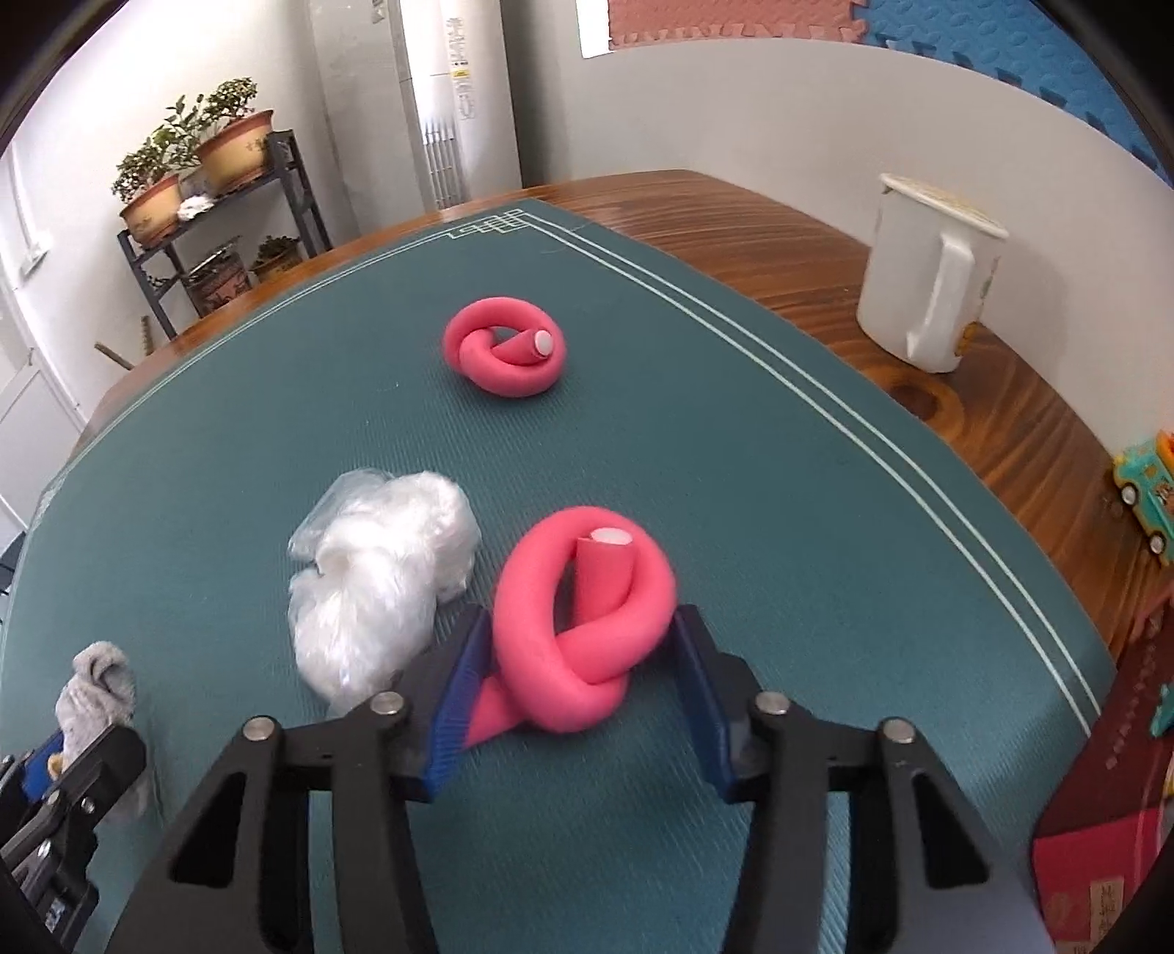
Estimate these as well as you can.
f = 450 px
- Moving the handle away from the photo's centre by pulling: which side is the puller on, left or right?
[A] right
[B] left
- [A]
- If I put my fingers on the right side of the handle, from the camera's view, are they between the handle and the knotted pink foam tube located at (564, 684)?
[A] yes
[B] no
- [B]
